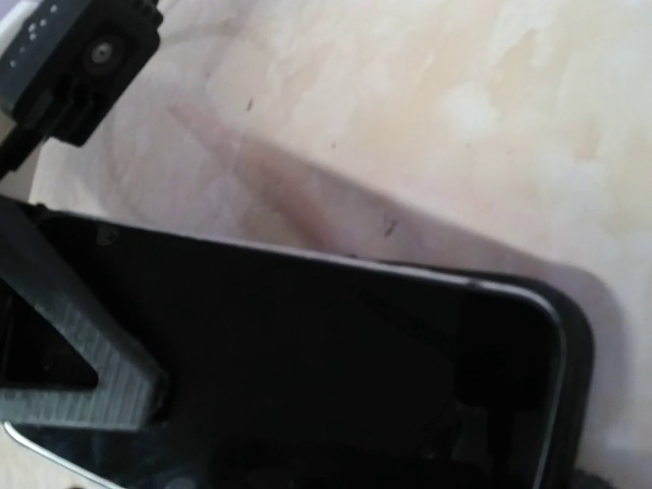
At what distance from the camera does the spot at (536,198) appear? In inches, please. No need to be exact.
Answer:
4 in
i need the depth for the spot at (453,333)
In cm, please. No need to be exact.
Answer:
10 cm
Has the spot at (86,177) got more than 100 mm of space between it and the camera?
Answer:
yes
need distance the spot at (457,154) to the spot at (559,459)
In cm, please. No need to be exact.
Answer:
8 cm
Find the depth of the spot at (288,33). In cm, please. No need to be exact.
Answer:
19 cm
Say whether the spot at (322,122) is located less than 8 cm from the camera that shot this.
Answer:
no
